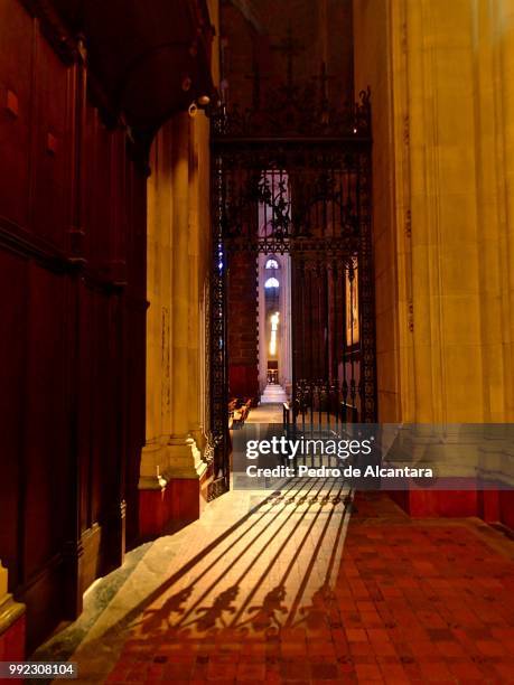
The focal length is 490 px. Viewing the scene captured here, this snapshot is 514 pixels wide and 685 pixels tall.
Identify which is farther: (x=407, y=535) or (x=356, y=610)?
(x=407, y=535)

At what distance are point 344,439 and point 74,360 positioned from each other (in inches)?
190

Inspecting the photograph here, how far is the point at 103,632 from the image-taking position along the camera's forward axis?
2889mm

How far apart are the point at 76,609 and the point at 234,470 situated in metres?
4.61

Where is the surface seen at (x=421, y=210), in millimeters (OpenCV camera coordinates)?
(1850, -1479, 5488)

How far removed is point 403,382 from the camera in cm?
548

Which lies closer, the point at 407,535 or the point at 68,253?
the point at 68,253

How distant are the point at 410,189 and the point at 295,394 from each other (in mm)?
3022

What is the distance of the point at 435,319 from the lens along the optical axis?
5.39 m

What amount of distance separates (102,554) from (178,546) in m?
0.83

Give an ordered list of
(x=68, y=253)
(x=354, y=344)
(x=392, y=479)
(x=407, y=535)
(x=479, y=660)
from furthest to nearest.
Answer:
(x=354, y=344) → (x=392, y=479) → (x=407, y=535) → (x=68, y=253) → (x=479, y=660)

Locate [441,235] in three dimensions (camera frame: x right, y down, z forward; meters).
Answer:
(2.06, -1.19, 5.44)

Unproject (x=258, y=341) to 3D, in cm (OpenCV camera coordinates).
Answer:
(4, -2, 1908)

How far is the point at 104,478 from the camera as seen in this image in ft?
12.7

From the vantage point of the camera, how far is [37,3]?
111 inches

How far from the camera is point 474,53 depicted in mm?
5453

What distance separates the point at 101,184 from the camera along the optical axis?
12.9 feet

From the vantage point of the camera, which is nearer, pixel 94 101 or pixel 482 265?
pixel 94 101

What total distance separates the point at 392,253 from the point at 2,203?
439cm

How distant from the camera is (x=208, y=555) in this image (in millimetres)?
4199

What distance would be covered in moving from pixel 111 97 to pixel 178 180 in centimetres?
148

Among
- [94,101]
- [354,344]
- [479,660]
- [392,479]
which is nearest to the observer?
[479,660]

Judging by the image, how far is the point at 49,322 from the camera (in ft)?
9.86
